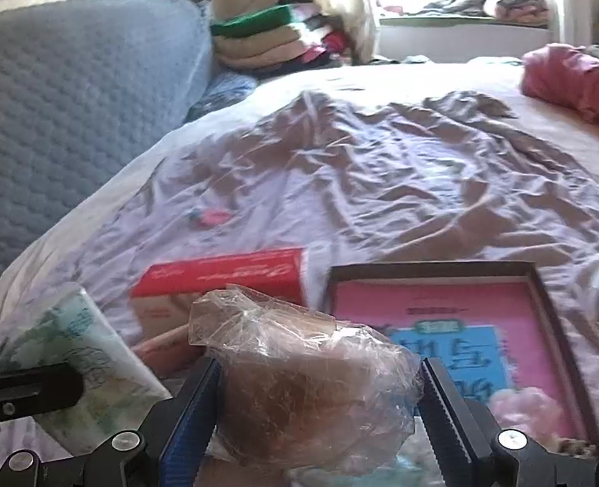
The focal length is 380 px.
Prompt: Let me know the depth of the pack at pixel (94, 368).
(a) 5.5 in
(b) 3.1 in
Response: a

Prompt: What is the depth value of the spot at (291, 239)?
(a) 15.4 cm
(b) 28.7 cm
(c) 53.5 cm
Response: c

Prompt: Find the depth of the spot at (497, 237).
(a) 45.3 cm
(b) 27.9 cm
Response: a

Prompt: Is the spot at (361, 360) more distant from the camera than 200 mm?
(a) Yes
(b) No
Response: b

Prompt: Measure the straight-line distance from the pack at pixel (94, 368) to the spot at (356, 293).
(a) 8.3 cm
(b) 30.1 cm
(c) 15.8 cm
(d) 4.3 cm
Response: b

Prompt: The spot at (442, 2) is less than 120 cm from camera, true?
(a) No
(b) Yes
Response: a

